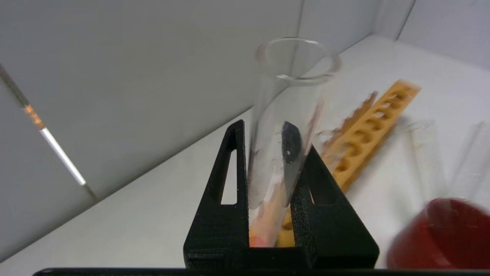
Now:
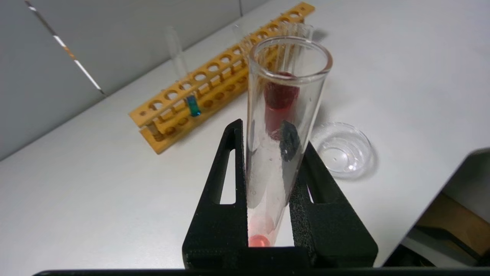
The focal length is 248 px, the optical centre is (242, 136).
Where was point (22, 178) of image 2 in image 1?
out of view
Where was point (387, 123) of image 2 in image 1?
out of view
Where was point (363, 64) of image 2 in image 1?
[465, 157]
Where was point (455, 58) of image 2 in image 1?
out of view
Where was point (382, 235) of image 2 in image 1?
out of view
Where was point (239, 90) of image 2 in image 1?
hidden
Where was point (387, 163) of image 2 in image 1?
out of view
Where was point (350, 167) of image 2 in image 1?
out of view
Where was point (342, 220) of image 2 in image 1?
on the gripper
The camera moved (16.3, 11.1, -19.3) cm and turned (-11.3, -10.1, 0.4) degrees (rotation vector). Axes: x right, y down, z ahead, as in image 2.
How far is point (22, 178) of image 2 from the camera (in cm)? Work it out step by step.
In image 1: out of view, so can't triangulate
Depth by eye ≈ 45.9 cm
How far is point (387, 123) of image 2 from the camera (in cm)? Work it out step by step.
In image 1: out of view, so can't triangulate
Depth by eye ≈ 42.6 cm
